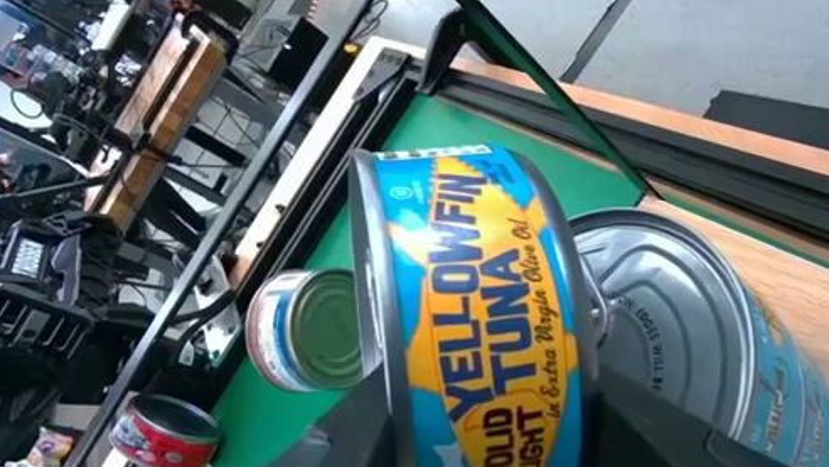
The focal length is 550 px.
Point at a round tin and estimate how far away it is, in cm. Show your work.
Position in the image: (304, 348)
Endpoints: (300, 271), (305, 391)
Size in pixels = √((305 - 300)² + (391 - 271)²) = 120 px
Actual size ≈ 7.3 cm
Depth = focal length × actual size / size in pixels = 550 × 7.3 / 120 = 33.5 cm
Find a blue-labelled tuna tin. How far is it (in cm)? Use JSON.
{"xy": [700, 344], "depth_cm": 12.4}
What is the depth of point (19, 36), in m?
2.08
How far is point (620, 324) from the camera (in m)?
0.13
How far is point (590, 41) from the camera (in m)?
1.50
